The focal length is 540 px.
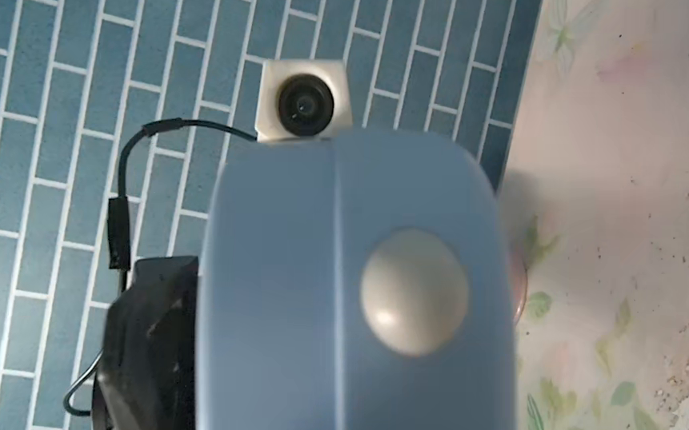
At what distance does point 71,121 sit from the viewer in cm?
59.5

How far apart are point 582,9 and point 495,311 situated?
0.568m

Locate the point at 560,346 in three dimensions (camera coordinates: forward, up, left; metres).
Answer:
(0.499, -0.109, -0.196)

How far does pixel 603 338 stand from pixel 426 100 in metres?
0.348

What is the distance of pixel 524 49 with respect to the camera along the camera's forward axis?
69.8 centimetres

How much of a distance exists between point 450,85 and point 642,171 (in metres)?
0.303

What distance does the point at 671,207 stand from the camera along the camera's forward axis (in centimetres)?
40.0

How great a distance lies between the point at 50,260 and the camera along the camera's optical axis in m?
0.618

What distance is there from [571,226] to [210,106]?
0.409 meters

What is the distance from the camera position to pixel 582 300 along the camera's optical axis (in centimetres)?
48.0

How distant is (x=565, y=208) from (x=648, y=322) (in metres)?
0.141

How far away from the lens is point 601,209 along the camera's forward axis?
1.554 ft

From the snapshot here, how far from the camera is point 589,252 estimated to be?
48.0 cm

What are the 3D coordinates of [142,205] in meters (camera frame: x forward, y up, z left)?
(0.628, 0.012, 0.233)

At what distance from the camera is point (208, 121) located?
24.30 inches

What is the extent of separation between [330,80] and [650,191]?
1.120ft

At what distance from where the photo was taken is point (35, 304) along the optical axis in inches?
24.55

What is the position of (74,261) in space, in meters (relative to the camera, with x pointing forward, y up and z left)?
(0.624, -0.048, 0.309)
